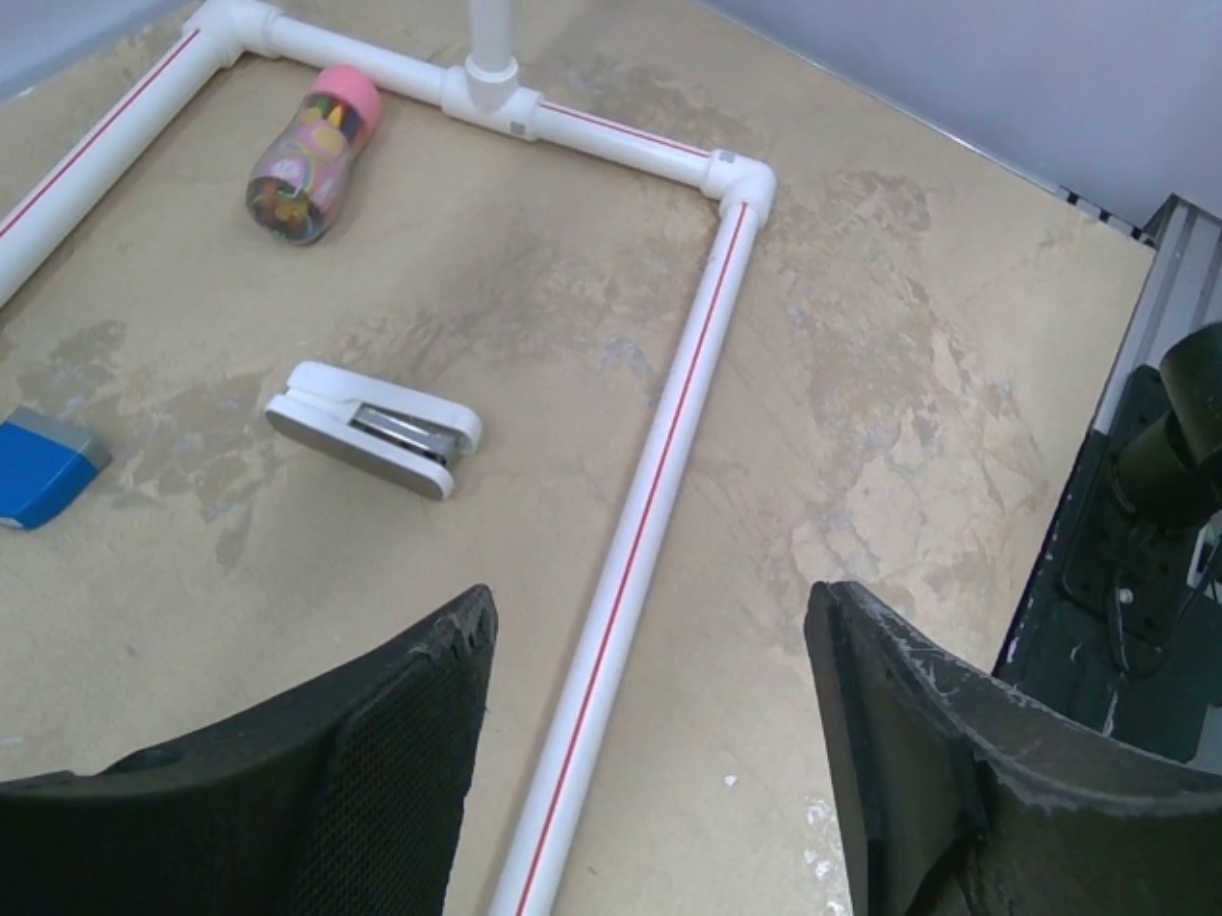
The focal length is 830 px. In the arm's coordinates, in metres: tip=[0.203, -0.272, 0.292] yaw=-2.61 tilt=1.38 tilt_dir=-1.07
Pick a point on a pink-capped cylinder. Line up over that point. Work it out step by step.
Pink-capped cylinder: pixel (306, 164)
Spot straight below the gripper: (598, 822)
Error right in the image ≈ -0.197 m
Error up in the image ≈ 0.341 m
Image right, in the arm's axes = (cos(yaw), sin(yaw)) = (cos(-2.61), sin(-2.61)) = (-0.862, -0.507)
Image up, in the arm's axes = (-sin(yaw), cos(yaw)) = (0.507, -0.862)
Move = error right · image right + error up · image up = -0.197 · (-0.862, -0.507) + 0.341 · (0.507, -0.862) = (0.343, -0.194) m
Target = tip + move = (0.203, -0.272) + (0.343, -0.194) = (0.546, -0.466) m
Length of the move = √(0.343² + (-0.194)²) = 0.394 m
Lined up already (within 0.02 m)? 0.394 ≥ 0.02, so no
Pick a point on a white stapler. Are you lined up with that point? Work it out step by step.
White stapler: pixel (391, 430)
Spot straight below the gripper: (598, 822)
Error right in the image ≈ -0.121 m
Error up in the image ≈ 0.180 m
Image right, in the arm's axes = (cos(yaw), sin(yaw)) = (cos(-2.61), sin(-2.61)) = (-0.862, -0.507)
Image up, in the arm's axes = (-sin(yaw), cos(yaw)) = (0.507, -0.862)
Move = error right · image right + error up · image up = -0.121 · (-0.862, -0.507) + 0.180 · (0.507, -0.862) = (0.196, -0.094) m
Target = tip + move = (0.203, -0.272) + (0.196, -0.094) = (0.399, -0.366) m
Length of the move = √(0.196² + (-0.094)²) = 0.217 m
Lined up (within 0.02 m)? 0.217 ≥ 0.02, so no
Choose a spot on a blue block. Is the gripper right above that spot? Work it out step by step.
Blue block: pixel (39, 458)
Spot straight below the gripper: (598, 822)
Error right in the image ≈ -0.279 m
Error up in the image ≈ 0.149 m
Image right, in the arm's axes = (cos(yaw), sin(yaw)) = (cos(-2.61), sin(-2.61)) = (-0.862, -0.507)
Image up, in the arm's axes = (-sin(yaw), cos(yaw)) = (0.507, -0.862)
Move = error right · image right + error up · image up = -0.279 · (-0.862, -0.507) + 0.149 · (0.507, -0.862) = (0.316, 0.013) m
Target = tip + move = (0.203, -0.272) + (0.316, 0.013) = (0.519, -0.259) m
Length of the move = √(0.316² + 0.013²) = 0.316 m
Lined up (within 0.02 m)? 0.316 ≥ 0.02, so no
